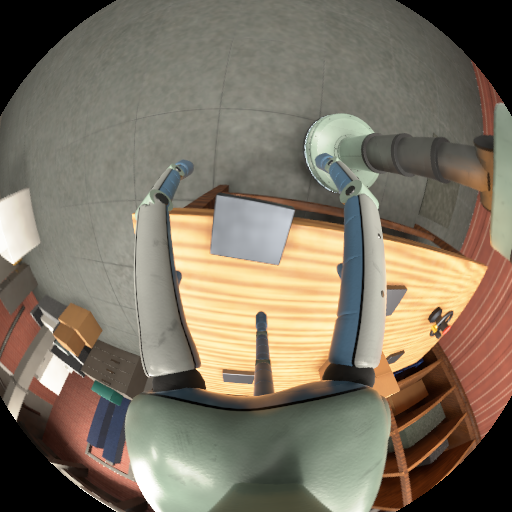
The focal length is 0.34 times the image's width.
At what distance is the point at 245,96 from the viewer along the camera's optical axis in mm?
728

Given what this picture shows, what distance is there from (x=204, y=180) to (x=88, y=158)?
111.2cm

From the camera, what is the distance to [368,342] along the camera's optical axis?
0.033m

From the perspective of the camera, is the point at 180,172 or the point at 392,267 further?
the point at 392,267

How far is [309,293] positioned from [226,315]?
0.211 metres

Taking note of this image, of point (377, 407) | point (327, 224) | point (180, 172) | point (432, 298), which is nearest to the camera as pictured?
point (377, 407)

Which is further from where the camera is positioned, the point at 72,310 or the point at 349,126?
the point at 72,310

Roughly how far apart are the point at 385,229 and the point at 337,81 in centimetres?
116.1

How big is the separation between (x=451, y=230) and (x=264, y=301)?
2400mm

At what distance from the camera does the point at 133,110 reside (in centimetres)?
69.0

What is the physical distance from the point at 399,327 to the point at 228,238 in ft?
2.434

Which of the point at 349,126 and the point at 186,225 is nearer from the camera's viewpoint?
the point at 186,225

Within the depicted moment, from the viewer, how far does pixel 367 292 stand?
40mm

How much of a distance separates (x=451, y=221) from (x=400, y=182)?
1106 millimetres

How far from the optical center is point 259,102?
75.1 cm

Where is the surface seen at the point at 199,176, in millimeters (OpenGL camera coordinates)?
(-350, 493, -975)

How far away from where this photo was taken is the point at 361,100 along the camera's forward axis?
2.235 ft

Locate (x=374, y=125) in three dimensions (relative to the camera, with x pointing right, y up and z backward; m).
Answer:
(0.804, 0.885, -0.763)

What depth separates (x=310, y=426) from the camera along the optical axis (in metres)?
0.018

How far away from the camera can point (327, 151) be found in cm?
67.3

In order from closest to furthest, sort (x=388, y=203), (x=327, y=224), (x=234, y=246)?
(x=234, y=246) → (x=327, y=224) → (x=388, y=203)

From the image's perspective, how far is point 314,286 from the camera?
0.378 m

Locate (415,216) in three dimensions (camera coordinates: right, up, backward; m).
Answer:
(1.408, 0.349, -1.070)
